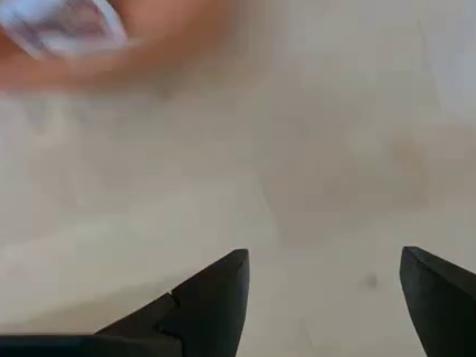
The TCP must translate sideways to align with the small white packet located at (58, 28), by 12.9 cm left.
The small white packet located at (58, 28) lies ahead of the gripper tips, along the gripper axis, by 10.5 cm.
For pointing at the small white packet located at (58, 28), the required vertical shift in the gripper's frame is up.
